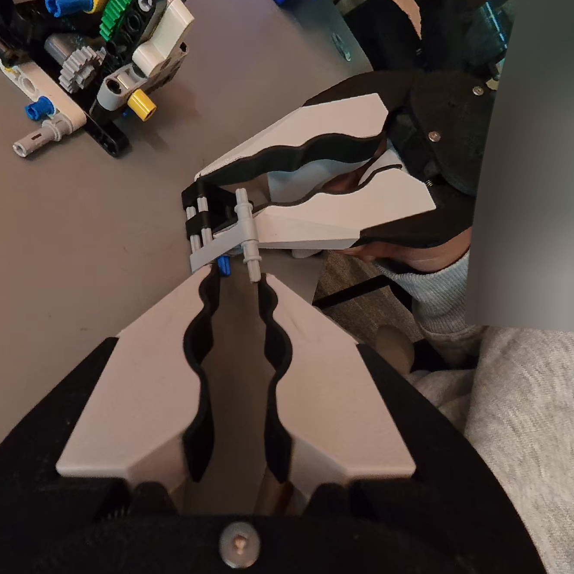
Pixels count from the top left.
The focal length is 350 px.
From the camera's point of view, which is nearer: the spot at x=467, y=380 or the spot at x=422, y=108?
=> The spot at x=422, y=108.
Does the camera see the spot at x=125, y=43 from a shorter distance than the spot at x=431, y=237? Yes or no?
=> Yes.
Answer this for the image: the spot at x=43, y=447 closer to the camera than the spot at x=113, y=82? Yes or no?
=> Yes.
How far away from the viewer does the spot at x=345, y=435 sit? Round it.
=> ~7 cm.
Judging from the image, how far is the spot at x=43, y=447 from the spot at x=345, y=435? Round it.
=> ~6 cm.
